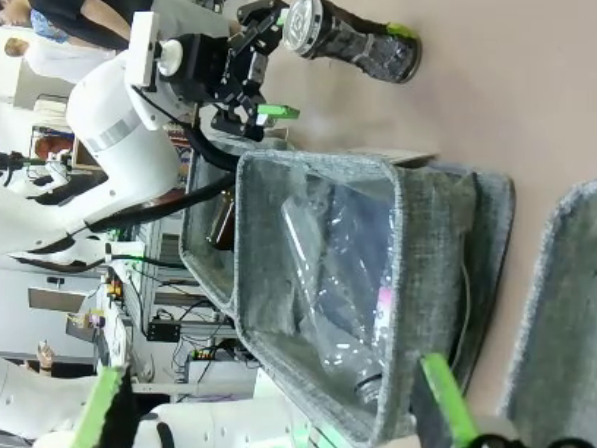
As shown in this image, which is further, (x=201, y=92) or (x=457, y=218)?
(x=201, y=92)

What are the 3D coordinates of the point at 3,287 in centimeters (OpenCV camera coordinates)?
(-268.0, 59.3, 427.8)

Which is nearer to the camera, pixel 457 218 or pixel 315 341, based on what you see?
pixel 457 218

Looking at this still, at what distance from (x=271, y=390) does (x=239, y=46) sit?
0.685 metres

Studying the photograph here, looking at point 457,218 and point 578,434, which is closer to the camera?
point 578,434

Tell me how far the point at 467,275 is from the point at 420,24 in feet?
0.890

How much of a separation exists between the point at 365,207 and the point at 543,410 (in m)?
0.309

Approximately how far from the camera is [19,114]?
483.3 cm

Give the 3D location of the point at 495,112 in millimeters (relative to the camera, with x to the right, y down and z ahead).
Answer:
(161, -90, 404)

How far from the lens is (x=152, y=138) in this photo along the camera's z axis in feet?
2.049

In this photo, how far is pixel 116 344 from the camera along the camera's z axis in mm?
2470

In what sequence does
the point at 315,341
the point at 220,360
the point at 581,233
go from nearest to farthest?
the point at 581,233, the point at 315,341, the point at 220,360

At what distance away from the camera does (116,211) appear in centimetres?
66.2

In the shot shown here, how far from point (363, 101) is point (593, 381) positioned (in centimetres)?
39.3

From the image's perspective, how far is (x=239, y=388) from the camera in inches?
98.51

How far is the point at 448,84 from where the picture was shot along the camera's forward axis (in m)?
0.456

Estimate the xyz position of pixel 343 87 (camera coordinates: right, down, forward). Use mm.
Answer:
(55, -165, 622)

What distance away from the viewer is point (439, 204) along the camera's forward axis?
0.352 meters

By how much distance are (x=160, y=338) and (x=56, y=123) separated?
365.0 cm

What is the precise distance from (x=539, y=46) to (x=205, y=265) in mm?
635

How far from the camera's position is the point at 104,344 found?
8.533 feet

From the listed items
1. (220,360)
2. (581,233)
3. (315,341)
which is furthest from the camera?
(220,360)

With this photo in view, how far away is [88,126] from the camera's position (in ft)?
1.974
